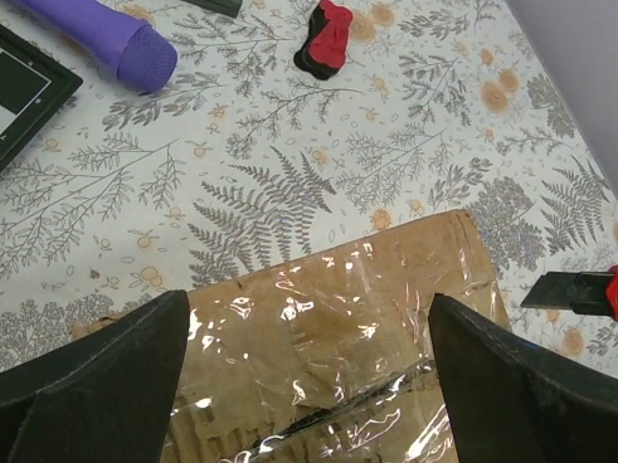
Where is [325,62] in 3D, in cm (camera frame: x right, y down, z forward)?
(1.5, -15.6, 46.0)

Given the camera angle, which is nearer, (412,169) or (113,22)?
(113,22)

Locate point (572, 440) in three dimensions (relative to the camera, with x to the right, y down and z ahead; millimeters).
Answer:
(37, 30, 68)

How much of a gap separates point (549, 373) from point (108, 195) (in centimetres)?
34.3

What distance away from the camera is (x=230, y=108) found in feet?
1.402

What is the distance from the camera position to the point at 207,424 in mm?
143

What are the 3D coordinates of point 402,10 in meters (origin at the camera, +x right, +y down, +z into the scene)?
(0.103, -0.243, 0.548)

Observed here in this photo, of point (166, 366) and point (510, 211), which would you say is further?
point (510, 211)

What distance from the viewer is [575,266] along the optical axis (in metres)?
0.549

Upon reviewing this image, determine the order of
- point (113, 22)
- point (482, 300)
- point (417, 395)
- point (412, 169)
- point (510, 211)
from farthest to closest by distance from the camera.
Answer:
point (510, 211), point (412, 169), point (113, 22), point (482, 300), point (417, 395)

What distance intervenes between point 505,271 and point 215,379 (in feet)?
1.387

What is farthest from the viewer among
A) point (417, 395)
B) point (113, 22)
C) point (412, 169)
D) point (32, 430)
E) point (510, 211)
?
point (510, 211)

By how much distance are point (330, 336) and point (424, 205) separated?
340 millimetres

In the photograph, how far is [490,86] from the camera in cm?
57.3

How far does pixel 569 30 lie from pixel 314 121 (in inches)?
15.63

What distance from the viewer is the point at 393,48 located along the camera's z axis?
0.526 m

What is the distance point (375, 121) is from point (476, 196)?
0.439 feet

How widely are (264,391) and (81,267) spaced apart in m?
0.242

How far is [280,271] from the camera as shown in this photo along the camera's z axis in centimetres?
16.8

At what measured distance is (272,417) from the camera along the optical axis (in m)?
0.151

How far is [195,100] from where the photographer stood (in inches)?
16.38

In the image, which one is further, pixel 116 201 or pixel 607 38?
pixel 607 38

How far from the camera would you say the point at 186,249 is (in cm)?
37.8
